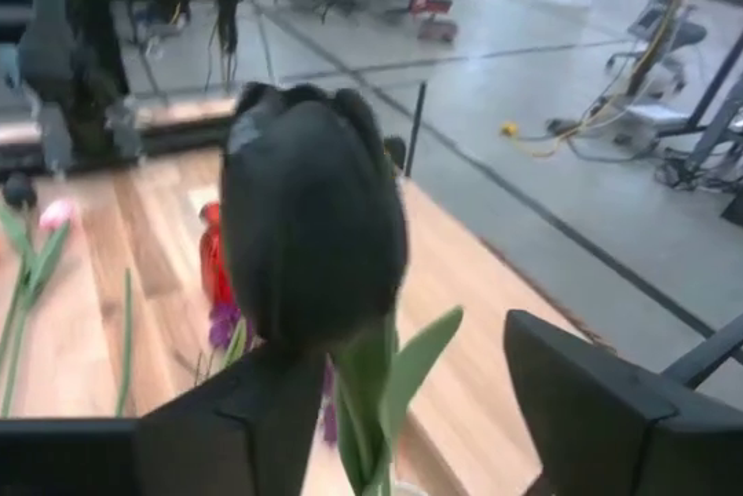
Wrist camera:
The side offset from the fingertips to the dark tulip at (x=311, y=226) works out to 2.1 centimeters to the left.
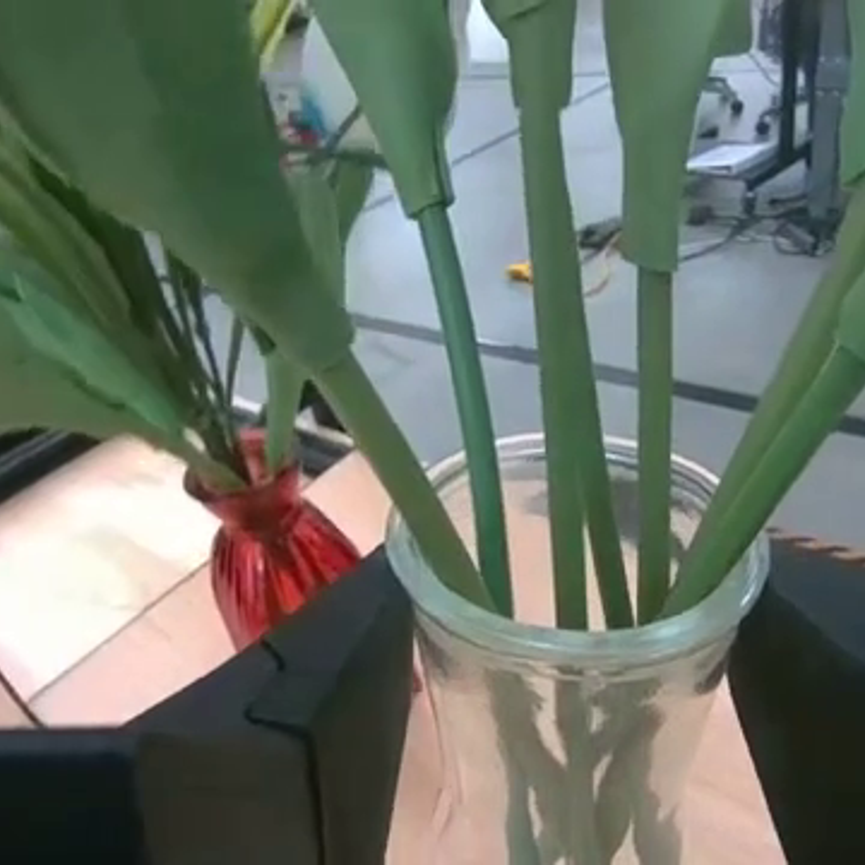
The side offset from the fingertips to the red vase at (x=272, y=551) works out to 8.0 centimeters to the left.
